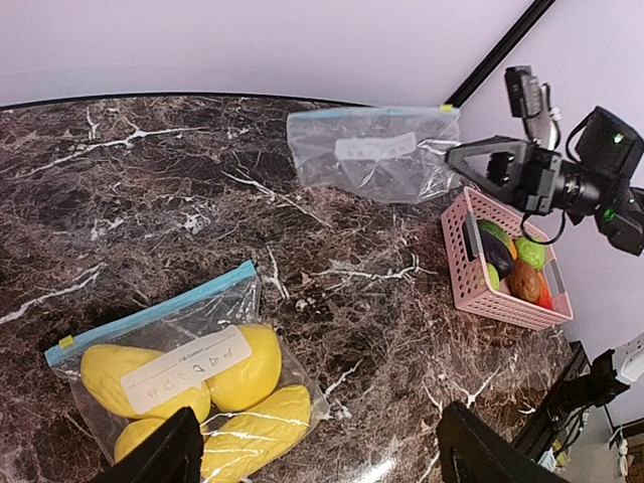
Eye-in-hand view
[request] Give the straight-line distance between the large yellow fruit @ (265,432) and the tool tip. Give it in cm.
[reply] Roughly 19.3 cm.
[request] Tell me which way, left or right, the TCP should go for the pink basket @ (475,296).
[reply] The pink basket @ (475,296)? right.
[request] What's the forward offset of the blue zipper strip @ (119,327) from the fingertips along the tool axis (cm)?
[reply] 15.6 cm or so.
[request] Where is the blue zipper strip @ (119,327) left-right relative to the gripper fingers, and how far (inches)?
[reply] 7.1 in to the left.
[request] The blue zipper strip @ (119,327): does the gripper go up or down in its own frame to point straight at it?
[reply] The gripper should go down.
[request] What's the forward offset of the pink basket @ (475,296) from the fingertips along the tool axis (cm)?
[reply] 33.7 cm forward.
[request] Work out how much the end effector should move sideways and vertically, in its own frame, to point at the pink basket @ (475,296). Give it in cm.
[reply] It's 23.6 cm to the right and 17.6 cm down.
